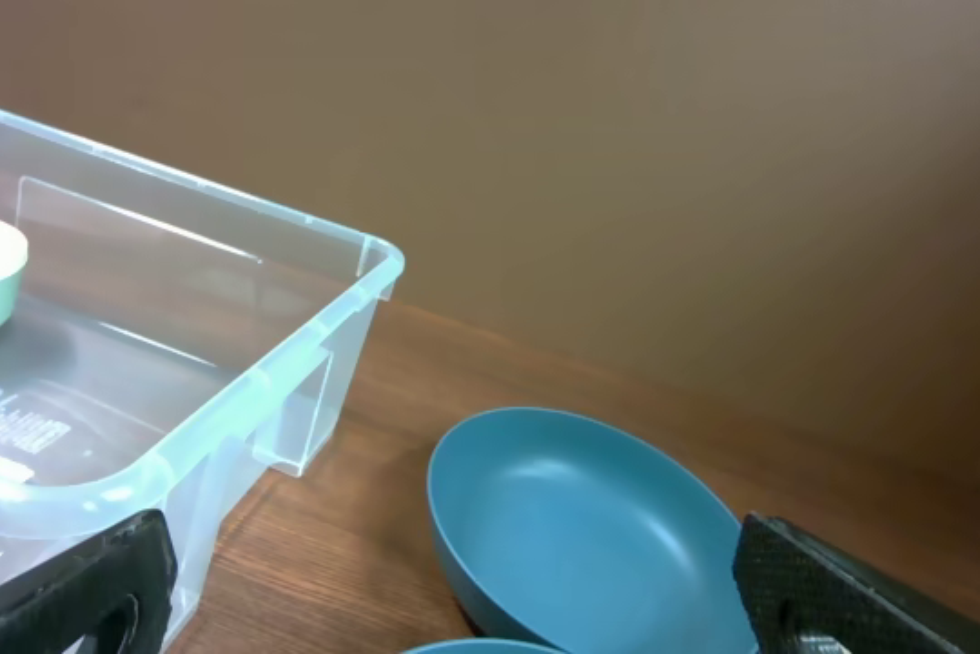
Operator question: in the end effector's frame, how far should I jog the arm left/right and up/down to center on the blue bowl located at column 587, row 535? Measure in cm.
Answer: right: 7.3 centimeters, then down: 20.8 centimeters
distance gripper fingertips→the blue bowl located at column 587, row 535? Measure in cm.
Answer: 30.8 centimeters
